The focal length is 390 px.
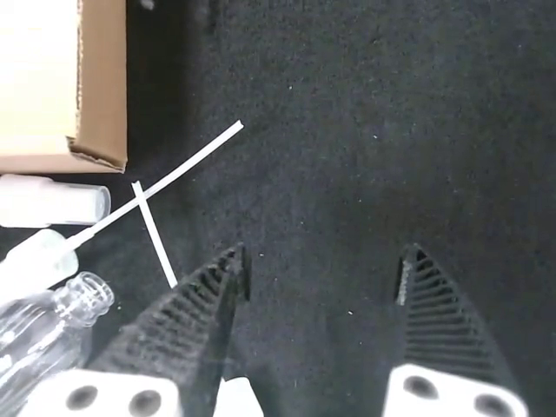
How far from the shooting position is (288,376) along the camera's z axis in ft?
0.59

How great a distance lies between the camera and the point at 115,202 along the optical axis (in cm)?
18.0

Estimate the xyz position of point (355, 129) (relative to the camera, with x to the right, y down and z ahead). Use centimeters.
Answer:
(3.8, -3.4, 18.0)

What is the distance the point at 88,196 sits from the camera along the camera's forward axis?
168 millimetres

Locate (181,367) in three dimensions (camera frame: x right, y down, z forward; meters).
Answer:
(-0.020, 0.035, 0.084)

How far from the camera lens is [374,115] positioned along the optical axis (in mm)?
181

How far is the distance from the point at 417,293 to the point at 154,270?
11.9 cm

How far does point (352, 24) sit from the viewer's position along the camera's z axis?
18.1 cm

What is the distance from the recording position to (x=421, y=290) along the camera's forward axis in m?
0.11

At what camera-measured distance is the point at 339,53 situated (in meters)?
0.18

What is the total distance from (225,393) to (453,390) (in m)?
0.12

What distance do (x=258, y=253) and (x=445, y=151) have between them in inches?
3.81

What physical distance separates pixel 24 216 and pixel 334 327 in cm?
14.3

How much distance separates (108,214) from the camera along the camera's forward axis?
17.8 centimetres

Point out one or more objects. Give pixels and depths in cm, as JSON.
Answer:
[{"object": "box", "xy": [61, 78], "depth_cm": 14.4}, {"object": "loose white tube", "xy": [154, 234], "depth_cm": 18.0}]
